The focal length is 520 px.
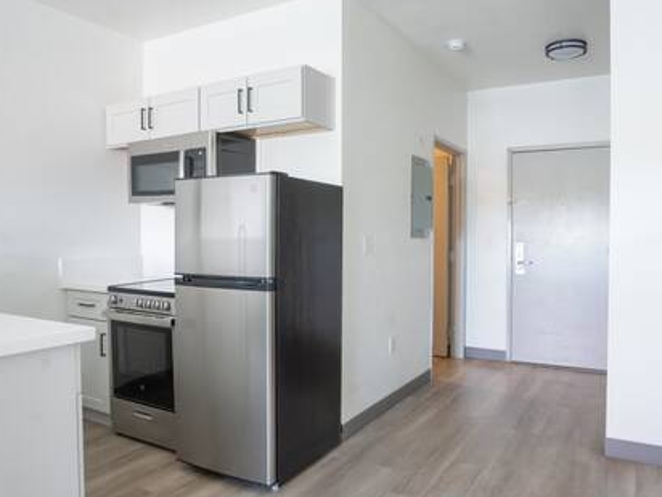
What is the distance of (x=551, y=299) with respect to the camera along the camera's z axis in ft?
15.5

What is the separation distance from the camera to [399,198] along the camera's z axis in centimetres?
368

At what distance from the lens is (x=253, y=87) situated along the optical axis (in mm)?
2983

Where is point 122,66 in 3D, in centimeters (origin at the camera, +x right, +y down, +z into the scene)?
(-150, -132, 380)

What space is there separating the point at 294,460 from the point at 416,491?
0.61m

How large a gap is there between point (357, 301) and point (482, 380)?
5.76ft

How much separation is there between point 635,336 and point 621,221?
0.62 meters

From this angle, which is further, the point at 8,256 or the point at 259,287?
the point at 8,256

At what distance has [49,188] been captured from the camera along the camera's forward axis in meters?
3.39

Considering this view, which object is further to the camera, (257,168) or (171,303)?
(257,168)

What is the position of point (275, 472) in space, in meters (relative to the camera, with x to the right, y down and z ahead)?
(-0.26, 1.05, 2.46)

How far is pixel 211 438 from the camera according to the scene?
2590mm

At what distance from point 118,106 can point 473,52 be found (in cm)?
264

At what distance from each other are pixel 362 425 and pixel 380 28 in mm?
2559

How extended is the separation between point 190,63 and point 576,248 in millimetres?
3598

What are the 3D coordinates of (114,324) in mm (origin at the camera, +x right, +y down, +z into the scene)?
(-1278, 447, 3119)

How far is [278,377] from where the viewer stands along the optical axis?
97.1 inches

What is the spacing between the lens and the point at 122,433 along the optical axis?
123 inches

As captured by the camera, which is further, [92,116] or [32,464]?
[92,116]

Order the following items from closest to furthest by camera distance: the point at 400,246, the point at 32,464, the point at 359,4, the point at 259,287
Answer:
the point at 32,464 < the point at 259,287 < the point at 359,4 < the point at 400,246

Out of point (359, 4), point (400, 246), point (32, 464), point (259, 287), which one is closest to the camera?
point (32, 464)

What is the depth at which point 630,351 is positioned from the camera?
274 cm

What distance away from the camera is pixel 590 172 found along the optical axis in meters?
4.56
